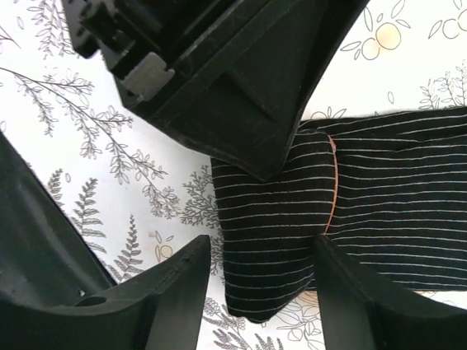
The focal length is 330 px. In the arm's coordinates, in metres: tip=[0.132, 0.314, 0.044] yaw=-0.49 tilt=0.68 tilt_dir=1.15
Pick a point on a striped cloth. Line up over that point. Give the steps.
Striped cloth: at (431, 210)
Where the gripper would land: (261, 242)
Gap right in the picture ≈ 0.084 m
Gap up in the picture ≈ 0.012 m
Picture right, in the arm's axes = (cos(yaw), sin(yaw)) = (cos(-0.49), sin(-0.49)) = (0.882, -0.471)
Picture up, in the arm's axes = (-sin(yaw), cos(yaw)) = (0.471, 0.882)
Move = gap right × picture right + gap up × picture up = 0.084 × (0.882, -0.471) + 0.012 × (0.471, 0.882) = (0.080, -0.029) m
Goal = tip + move = (0.132, 0.314) + (0.080, -0.029) = (0.212, 0.285) m
Length of the move = √(0.080² + (-0.029)²) = 0.085 m
Already lined up (within 0.02 m)? 0.085 ≥ 0.02, so no
